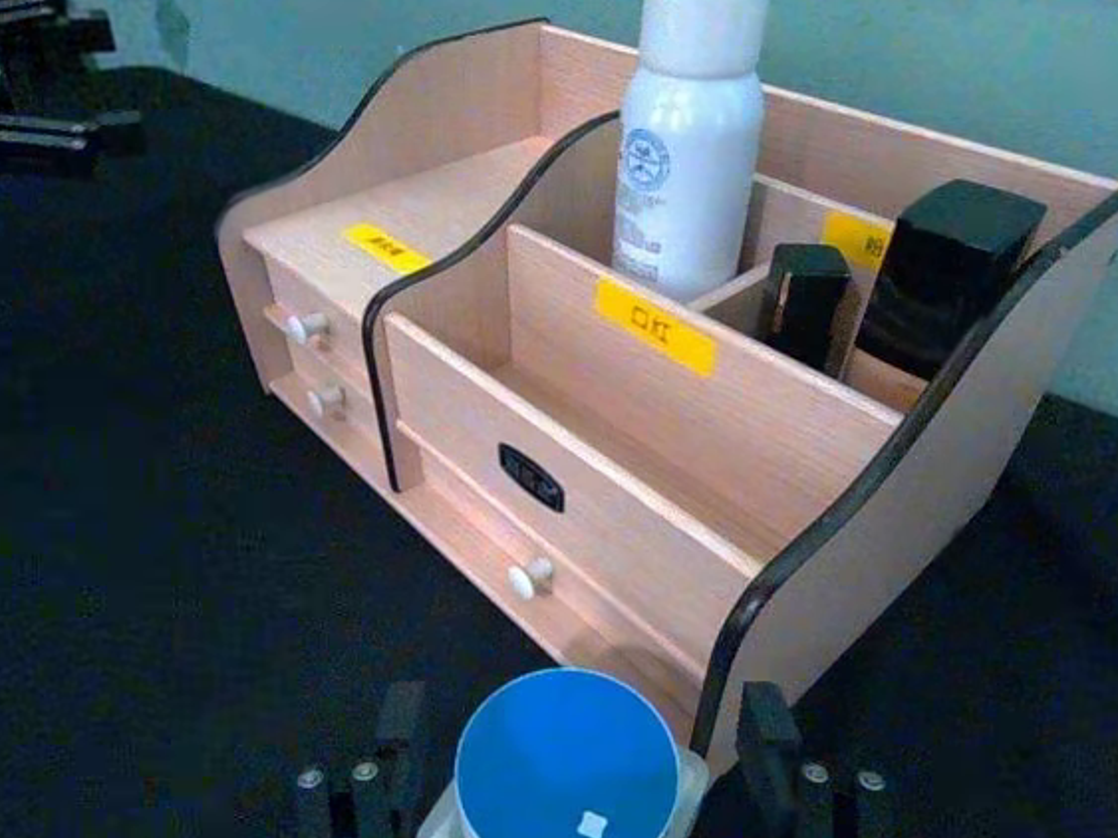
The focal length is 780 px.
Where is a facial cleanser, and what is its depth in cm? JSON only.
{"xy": [692, 149], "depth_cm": 23.2}
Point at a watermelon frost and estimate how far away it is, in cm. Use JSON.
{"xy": [570, 767], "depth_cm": 16.5}
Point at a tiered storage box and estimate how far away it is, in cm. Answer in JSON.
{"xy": [515, 400], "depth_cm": 23.3}
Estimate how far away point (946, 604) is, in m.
0.284
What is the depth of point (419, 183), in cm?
37.0
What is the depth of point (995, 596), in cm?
28.6
